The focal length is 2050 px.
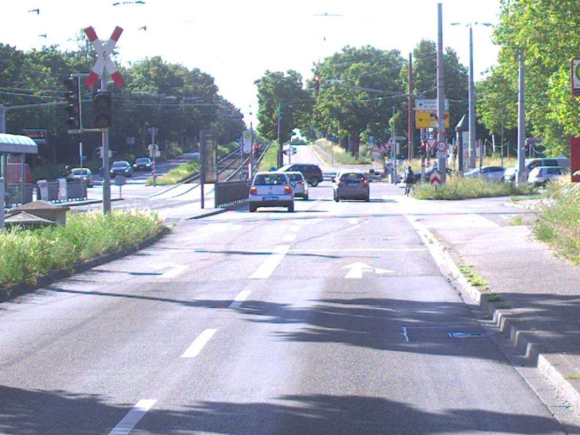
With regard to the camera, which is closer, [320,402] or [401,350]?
[320,402]

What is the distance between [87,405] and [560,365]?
12.8ft

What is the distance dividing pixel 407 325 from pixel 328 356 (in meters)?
3.30

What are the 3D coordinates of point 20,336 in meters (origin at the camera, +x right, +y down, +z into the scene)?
(-2.51, 1.10, 19.22)

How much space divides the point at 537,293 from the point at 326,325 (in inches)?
159

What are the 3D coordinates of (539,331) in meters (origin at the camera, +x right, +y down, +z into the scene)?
(2.23, 1.01, 18.25)

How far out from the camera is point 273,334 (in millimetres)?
19143

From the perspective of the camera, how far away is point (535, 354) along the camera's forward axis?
17.3 meters

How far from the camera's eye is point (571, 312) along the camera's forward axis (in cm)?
1992

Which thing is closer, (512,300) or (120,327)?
(120,327)

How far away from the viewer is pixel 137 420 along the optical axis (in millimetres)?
12686

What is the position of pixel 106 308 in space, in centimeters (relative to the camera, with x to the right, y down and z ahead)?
(-200, 99, 2245)

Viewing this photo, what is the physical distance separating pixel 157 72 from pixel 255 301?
1868 cm

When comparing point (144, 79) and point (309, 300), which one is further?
point (144, 79)

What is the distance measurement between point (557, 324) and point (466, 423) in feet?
21.2

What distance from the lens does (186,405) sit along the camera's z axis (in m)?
13.5

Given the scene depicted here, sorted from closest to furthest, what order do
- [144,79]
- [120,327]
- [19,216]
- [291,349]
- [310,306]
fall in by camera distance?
[291,349]
[120,327]
[310,306]
[19,216]
[144,79]

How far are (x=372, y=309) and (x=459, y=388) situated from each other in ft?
25.9

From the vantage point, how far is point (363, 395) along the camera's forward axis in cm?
1397

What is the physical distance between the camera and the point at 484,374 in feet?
51.0

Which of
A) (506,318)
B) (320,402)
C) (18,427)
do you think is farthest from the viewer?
(506,318)

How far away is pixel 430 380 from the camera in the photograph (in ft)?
49.2

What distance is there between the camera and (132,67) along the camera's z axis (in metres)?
41.6
